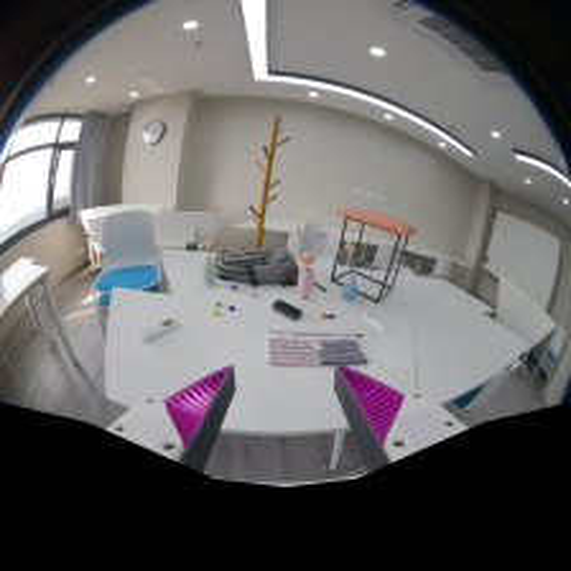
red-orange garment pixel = Can't see any red-orange garment
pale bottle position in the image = [304, 284]
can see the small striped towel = YES
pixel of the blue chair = [128, 256]
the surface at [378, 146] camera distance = 2.644 metres
